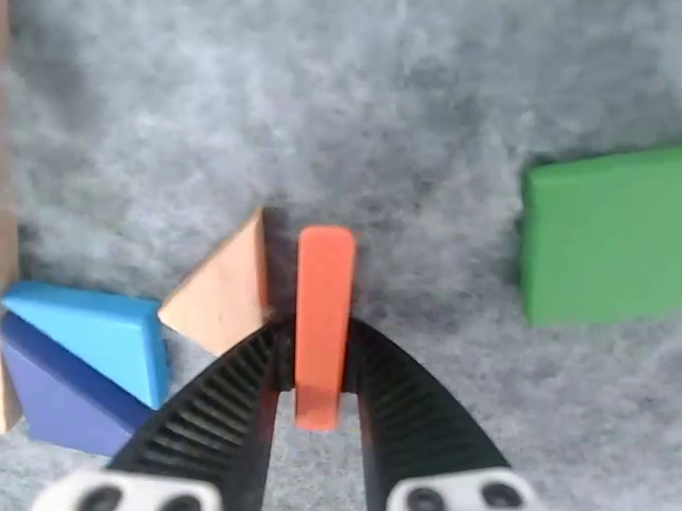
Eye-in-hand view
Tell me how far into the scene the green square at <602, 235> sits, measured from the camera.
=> 9.4cm.
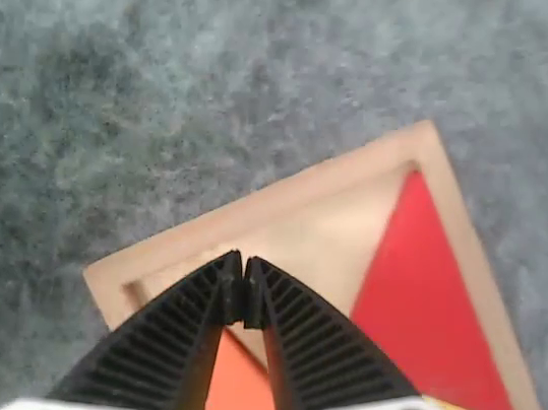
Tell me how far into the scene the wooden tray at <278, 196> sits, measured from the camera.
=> 15.4cm.
